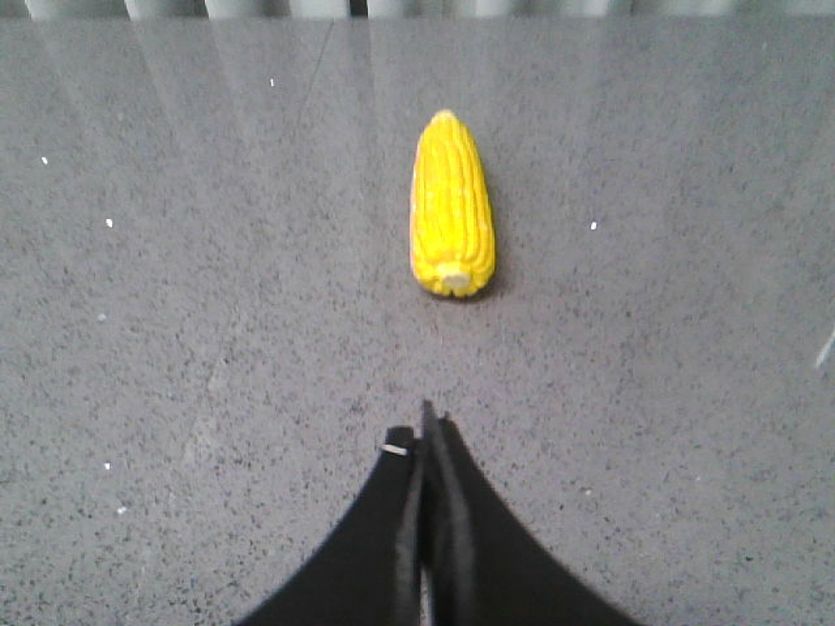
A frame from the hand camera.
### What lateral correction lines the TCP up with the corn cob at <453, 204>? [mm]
Right: 19 millimetres.

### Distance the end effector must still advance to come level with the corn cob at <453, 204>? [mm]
About 283 millimetres.

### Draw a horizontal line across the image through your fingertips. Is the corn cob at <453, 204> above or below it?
Above.

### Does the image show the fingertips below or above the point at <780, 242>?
Below.

